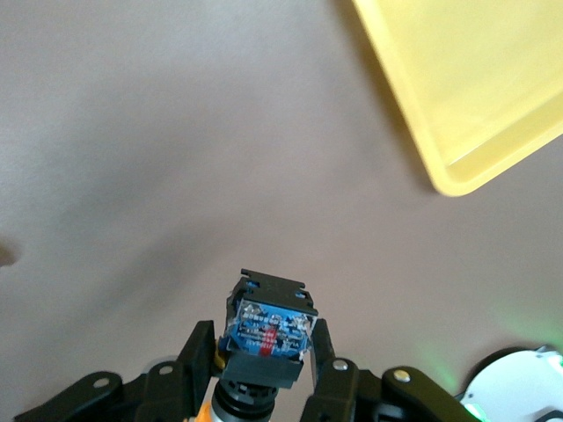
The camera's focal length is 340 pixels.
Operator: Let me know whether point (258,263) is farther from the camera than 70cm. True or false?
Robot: false
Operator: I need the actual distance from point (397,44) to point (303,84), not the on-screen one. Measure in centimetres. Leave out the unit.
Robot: 9
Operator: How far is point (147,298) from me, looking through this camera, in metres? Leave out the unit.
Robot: 0.36
